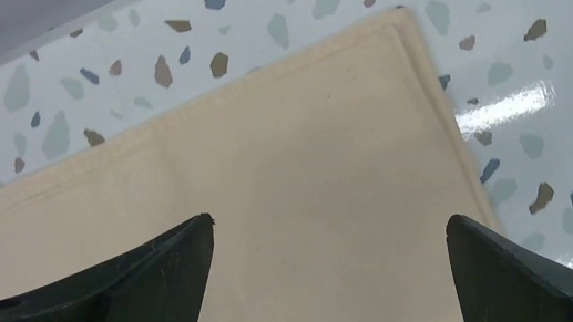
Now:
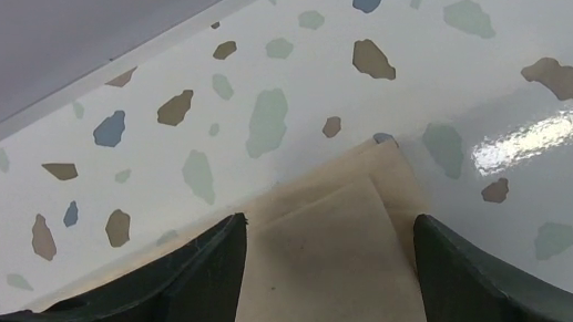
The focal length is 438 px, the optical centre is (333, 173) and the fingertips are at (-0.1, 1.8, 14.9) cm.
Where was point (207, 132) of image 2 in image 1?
[286, 1]
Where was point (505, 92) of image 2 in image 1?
out of view
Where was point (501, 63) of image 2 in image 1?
out of view
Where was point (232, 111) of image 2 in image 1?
out of view
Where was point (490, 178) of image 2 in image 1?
[464, 35]
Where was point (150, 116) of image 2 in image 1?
out of view
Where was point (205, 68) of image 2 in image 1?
out of view
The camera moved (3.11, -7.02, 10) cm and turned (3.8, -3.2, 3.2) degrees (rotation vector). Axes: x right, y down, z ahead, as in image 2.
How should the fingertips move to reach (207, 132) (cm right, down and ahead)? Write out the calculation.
Same point in image 1: (286, 1)
Lens distortion: small
Without the rotation = (286, 1) rotated by (-3.8, 3.2, -3.2) degrees = (303, 37)
Shift in x = 303 - 207 = 96 px
Pixels from centre = 303 - 333 = -30 px
Depth = (focal length * move right - pixels from centre * move ahead) / shift = (438 * 3.11 - (-30) * 10) / 96 = (1362.18 - (-300)) / 96 = 1662.18 / 96 = 17.3 cm
Right of the camera = (x - centre x) * depth / focal length = (207 - 333) * 17.3 / 438 = -5.0 cm
Down from the camera = (y - centre y) * depth / focal length = (132 - 173) * 17.3 / 438 = -1.6 cm
Offset = (right, down, depth) - fingertips = (-5.0, -1.6, 17.3) - (-0.1, 1.8, 14.9) = (-4.9, -3.4, 2.4) cm
Between the fingers? no
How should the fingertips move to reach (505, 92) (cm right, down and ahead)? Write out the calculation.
Same point in image 1: out of view, so can't triangulate
Depth ~ 15.2 cm
Right of the camera = (x - centre x) * depth / focal length = (505 - 333) * 15.2 / 438 = 6.0 cm
Down from the camera = (y - centre y) * depth / focal length = (92 - 173) * 15.2 / 438 = -2.8 cm
Offset = (right, down, depth) - fingertips = (6.0, -2.8, 15.2) - (-0.1, 1.8, 14.9) = (6.1, -4.6, 0.3) cm
Between the fingers? no
